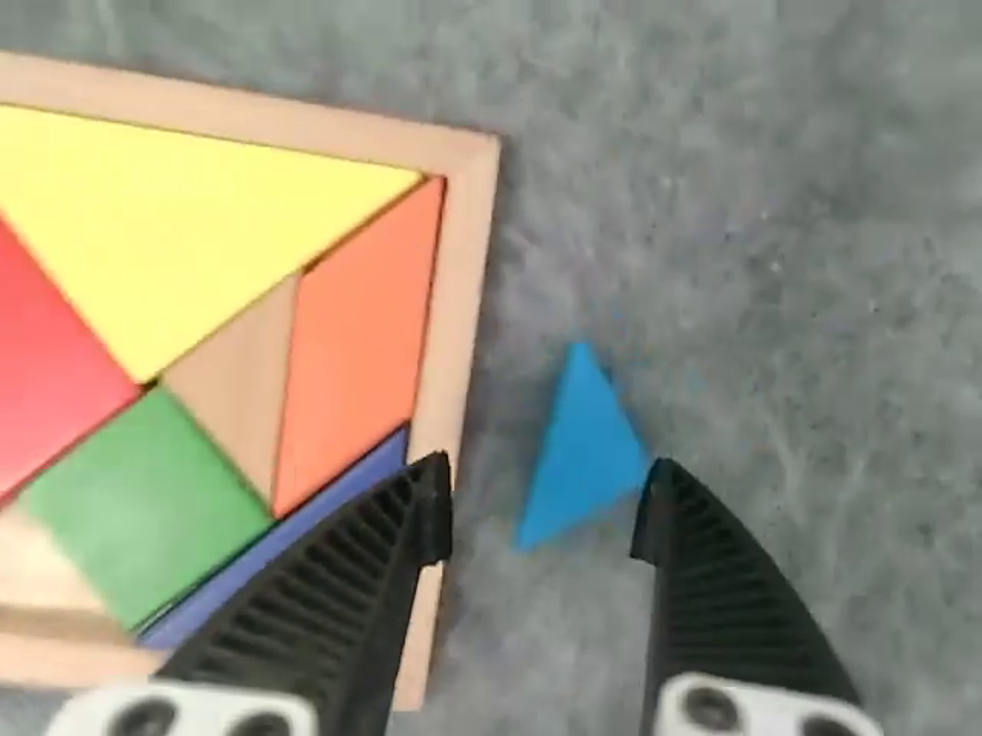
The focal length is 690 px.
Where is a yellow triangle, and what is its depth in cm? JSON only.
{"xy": [161, 229], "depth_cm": 13.6}
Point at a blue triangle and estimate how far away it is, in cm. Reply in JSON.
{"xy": [594, 459], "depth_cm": 14.9}
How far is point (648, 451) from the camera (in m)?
0.16
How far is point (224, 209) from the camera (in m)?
0.14
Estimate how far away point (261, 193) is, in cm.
13.8
